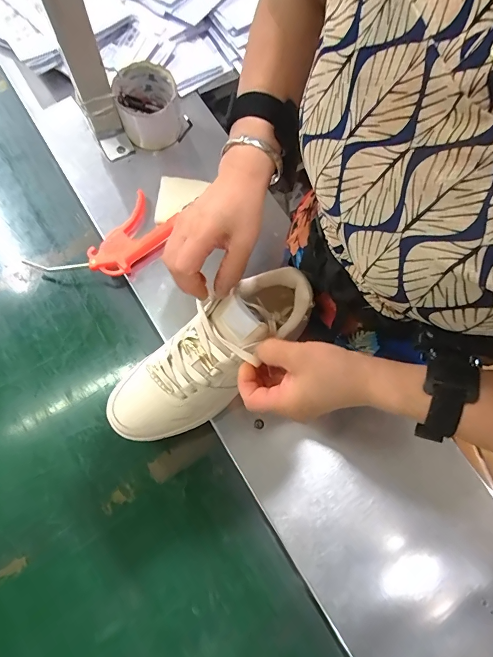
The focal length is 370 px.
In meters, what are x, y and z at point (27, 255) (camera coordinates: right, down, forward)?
(-0.300, -0.100, 0.508)

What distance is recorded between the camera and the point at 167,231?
494mm

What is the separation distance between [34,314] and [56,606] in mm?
338

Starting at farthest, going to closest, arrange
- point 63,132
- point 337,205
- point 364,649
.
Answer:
point 63,132 > point 364,649 > point 337,205

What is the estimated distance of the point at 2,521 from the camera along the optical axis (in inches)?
16.46

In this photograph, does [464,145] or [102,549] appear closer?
[464,145]

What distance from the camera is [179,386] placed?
37.9cm

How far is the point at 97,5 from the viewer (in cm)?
60.2

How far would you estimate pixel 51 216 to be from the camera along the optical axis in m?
0.52

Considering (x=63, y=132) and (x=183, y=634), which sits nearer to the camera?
(x=183, y=634)

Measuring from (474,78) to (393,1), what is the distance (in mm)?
59

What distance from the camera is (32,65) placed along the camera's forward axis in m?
0.54

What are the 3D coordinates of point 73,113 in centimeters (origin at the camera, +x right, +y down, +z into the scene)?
(-26.1, -32.5, 56.0)

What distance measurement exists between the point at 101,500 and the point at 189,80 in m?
0.60

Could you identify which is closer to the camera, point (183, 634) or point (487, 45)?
point (487, 45)

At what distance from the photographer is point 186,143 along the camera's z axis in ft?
1.79

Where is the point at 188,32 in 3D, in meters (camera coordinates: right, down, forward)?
(-0.090, -0.462, 0.577)

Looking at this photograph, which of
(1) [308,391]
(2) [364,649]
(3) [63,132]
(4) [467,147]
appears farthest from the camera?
(3) [63,132]

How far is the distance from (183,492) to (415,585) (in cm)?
27.7

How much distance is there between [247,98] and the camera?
0.32 metres

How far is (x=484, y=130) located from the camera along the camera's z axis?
6.59 inches

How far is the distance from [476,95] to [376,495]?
1.323 feet

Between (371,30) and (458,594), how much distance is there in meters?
0.52
